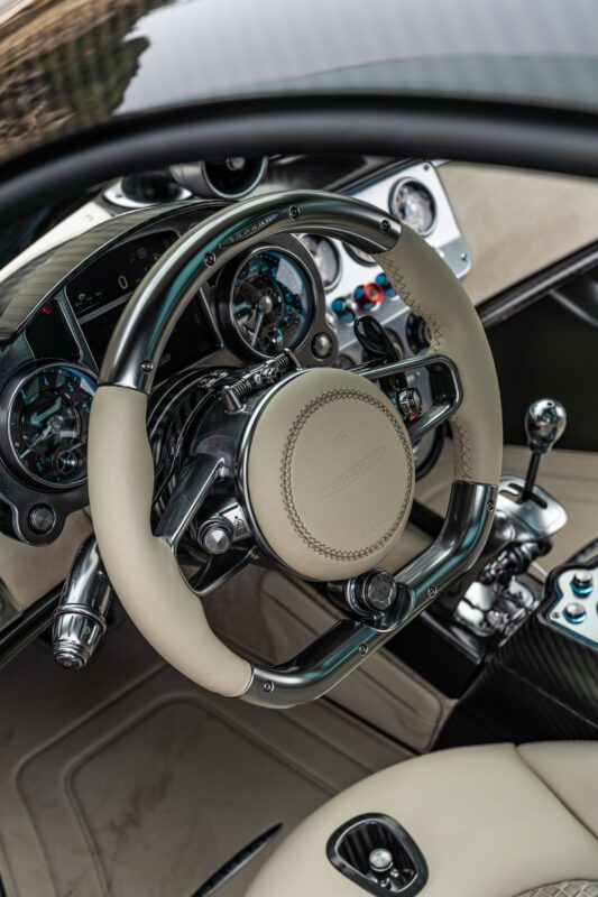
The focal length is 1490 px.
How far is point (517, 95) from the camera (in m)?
0.787
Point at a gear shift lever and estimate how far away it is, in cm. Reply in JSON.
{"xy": [542, 435], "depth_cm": 143.0}
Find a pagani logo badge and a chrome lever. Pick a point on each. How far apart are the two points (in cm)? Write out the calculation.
Pagani logo badge: pixel (353, 473), depth ≈ 105.2 cm
Chrome lever: pixel (82, 609), depth ≈ 100.5 cm
Gap in the image plane ≈ 20.5 cm
Depth gap = 105.2 − 100.5 = 4.7 cm
Distance = √(gap in the image plane² + depth gap²) = √(20.5² + 4.7²) = 21.0 cm
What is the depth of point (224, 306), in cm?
121.1
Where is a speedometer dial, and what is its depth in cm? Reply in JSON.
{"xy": [52, 424], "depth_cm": 117.5}
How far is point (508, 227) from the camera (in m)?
1.638
